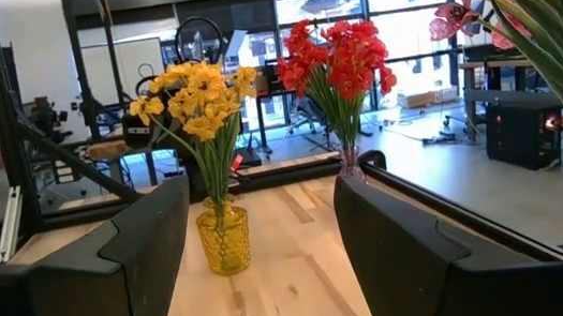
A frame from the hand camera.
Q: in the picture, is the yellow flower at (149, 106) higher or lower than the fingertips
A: Higher.
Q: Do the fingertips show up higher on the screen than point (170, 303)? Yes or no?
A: Yes.
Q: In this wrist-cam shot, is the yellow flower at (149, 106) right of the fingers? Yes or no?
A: No.
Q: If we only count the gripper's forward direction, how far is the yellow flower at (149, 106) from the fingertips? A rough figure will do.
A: 11in.
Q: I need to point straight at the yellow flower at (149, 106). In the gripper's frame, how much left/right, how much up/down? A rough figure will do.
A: Left 4in / down 2in.
